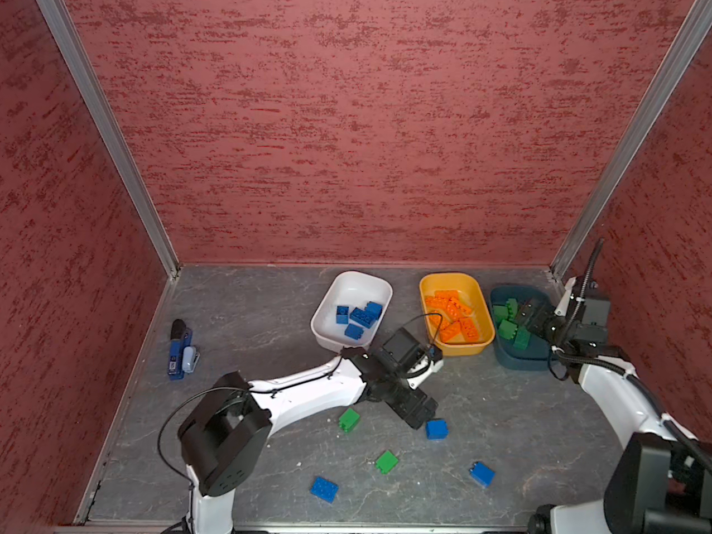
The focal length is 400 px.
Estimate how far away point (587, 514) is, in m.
0.568
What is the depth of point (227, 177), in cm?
103.3
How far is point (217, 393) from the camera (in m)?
0.498
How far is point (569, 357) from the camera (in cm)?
64.8
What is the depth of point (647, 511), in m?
0.440
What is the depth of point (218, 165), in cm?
101.0
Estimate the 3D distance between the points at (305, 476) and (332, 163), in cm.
72.6
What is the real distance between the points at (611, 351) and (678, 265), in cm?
37.0
